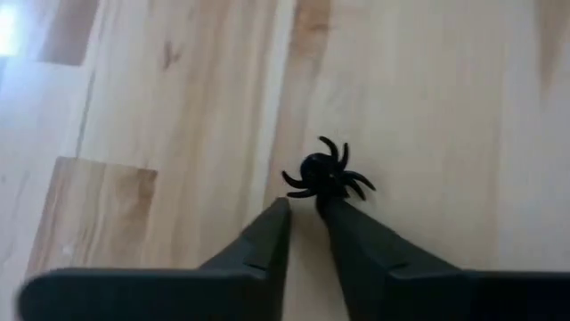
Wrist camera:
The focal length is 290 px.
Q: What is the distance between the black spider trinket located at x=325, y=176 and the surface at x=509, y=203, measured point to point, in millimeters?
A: About 65 mm
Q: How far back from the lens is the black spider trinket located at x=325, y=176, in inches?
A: About 4.1 in
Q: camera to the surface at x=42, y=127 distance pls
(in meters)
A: About 0.114 m
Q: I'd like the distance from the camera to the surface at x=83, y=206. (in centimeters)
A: About 10.8 cm
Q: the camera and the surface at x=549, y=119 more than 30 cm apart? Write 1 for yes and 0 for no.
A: 0
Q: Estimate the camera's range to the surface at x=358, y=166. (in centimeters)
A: About 10.5 cm
